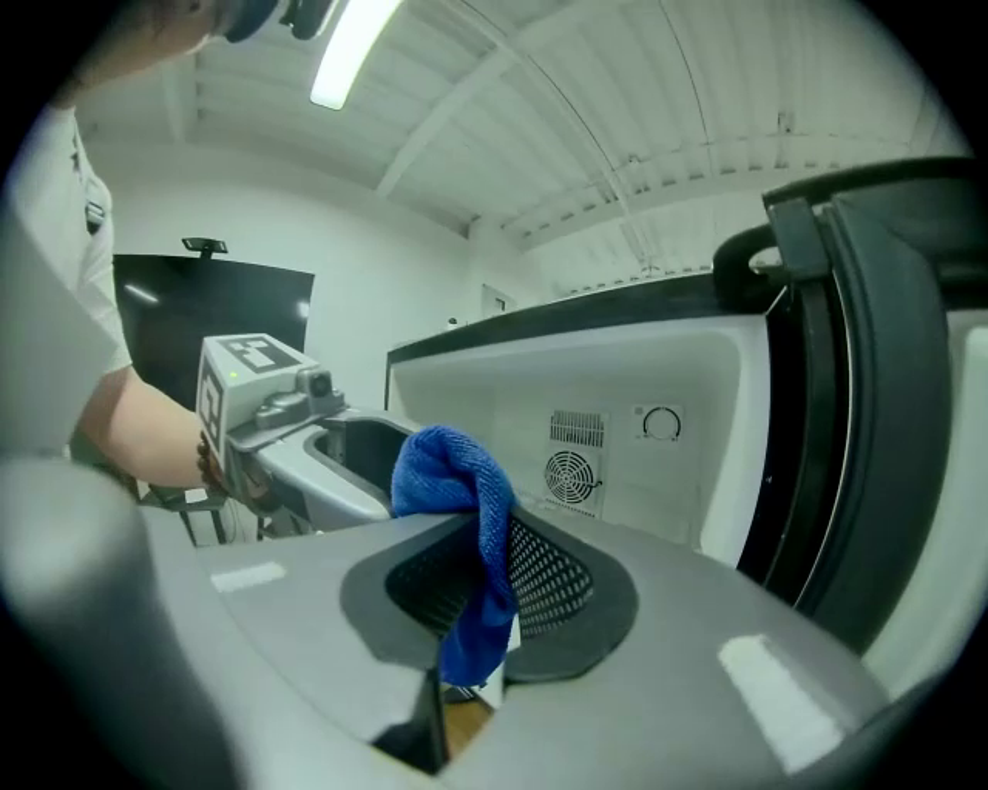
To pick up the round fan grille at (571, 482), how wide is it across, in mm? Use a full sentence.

To grasp the round fan grille at (571, 482), the gripper must open about 81 millimeters.

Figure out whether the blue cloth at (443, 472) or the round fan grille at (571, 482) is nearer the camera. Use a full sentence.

Comparing how far the round fan grille at (571, 482) and the blue cloth at (443, 472) are from the camera, the nearer is the blue cloth.

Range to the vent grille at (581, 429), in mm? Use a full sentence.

Looking through the camera, the vent grille at (581, 429) is about 337 millimeters away.

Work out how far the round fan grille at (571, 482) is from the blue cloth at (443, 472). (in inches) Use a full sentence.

Taking depth into account, the round fan grille at (571, 482) and the blue cloth at (443, 472) are 11.3 inches apart.

